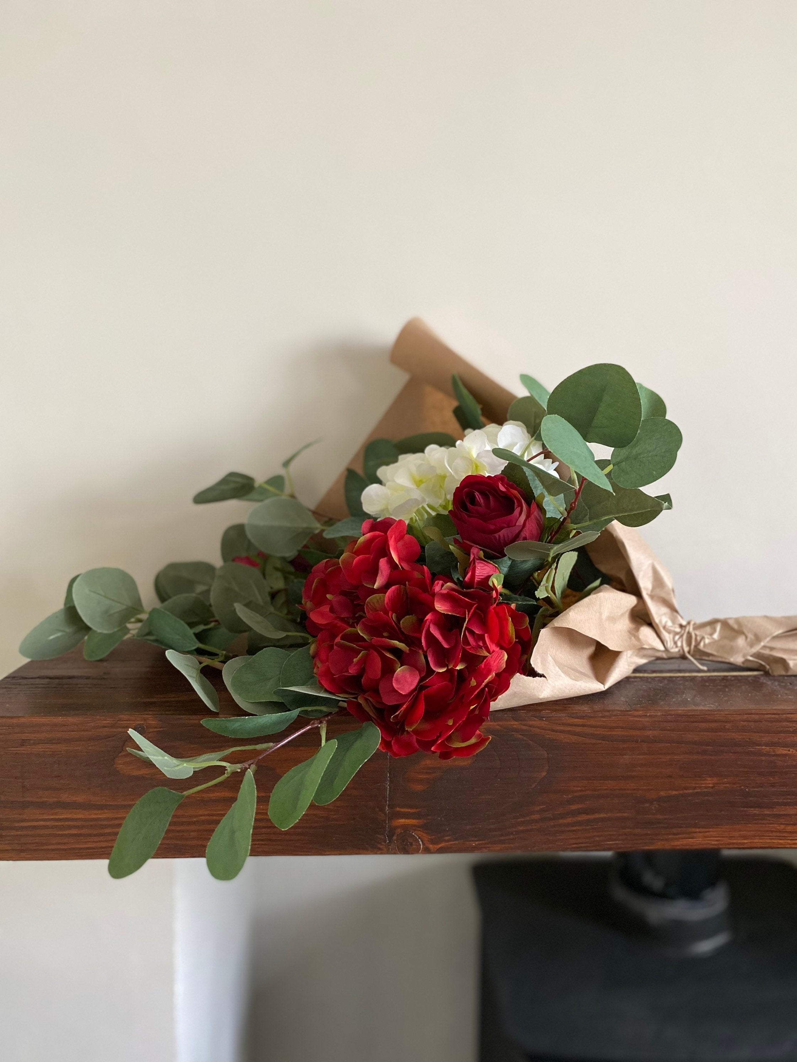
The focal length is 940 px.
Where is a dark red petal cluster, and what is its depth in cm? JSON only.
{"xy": [412, 642], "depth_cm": 58.3}
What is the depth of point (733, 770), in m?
0.69
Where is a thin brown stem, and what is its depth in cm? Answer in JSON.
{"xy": [282, 743], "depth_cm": 61.2}
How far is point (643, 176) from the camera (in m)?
0.87
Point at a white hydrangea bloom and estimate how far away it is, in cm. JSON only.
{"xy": [445, 471], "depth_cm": 68.1}
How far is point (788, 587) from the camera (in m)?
0.93
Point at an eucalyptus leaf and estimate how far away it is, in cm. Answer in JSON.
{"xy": [234, 834], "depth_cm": 56.3}
